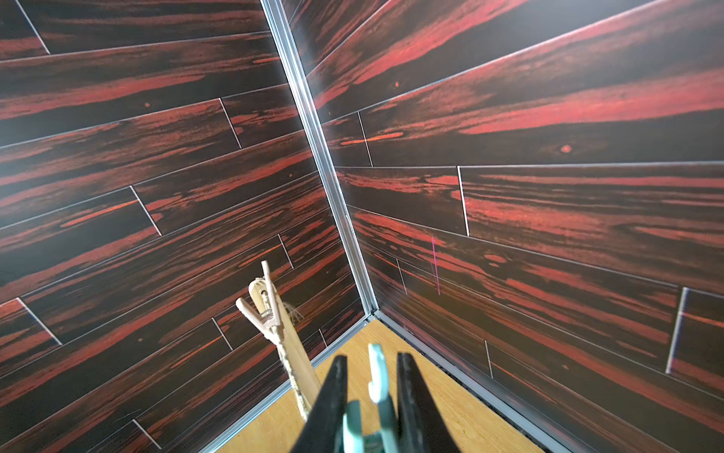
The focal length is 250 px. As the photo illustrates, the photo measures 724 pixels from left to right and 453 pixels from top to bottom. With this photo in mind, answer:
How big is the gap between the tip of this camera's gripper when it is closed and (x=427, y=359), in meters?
0.697

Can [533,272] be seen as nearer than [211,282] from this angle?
Yes

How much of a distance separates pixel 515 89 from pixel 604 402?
42.0cm

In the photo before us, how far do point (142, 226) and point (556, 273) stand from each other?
779 millimetres

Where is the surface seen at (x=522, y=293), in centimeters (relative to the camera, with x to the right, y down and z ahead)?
(23.8, 9.7, 38.7)

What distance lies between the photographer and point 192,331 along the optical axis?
645mm

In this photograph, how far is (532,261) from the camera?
35.0cm

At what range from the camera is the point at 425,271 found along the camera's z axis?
0.574 meters

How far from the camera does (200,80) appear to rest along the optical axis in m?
0.578

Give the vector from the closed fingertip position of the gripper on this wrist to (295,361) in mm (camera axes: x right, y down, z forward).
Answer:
(-97, 124, 251)

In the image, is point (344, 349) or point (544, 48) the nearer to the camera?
point (544, 48)

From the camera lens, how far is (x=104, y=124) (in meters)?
0.502

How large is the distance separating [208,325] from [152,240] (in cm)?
24.4

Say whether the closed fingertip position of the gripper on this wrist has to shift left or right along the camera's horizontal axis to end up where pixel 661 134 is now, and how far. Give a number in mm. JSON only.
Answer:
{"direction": "right", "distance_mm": 245}

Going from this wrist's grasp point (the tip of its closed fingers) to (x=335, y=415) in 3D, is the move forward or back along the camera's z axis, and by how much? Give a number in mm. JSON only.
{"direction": "back", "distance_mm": 27}

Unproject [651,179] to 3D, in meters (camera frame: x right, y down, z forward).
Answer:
(0.255, -0.038, 0.226)

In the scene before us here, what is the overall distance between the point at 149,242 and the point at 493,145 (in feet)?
2.323

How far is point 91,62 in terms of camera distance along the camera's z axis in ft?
1.574

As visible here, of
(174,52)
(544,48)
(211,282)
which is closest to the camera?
(544,48)

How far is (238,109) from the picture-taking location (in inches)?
24.80

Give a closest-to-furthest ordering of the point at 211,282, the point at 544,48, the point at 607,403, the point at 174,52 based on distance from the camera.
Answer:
the point at 544,48, the point at 607,403, the point at 174,52, the point at 211,282

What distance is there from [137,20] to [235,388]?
2.800 ft

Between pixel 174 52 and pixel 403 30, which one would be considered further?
pixel 174 52

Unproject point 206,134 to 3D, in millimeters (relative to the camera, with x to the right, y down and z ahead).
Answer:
(-379, -199, 600)

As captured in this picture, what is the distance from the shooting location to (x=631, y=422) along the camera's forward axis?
1.114 ft

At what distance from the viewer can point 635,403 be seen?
32.3 cm

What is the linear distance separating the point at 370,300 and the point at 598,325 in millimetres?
686
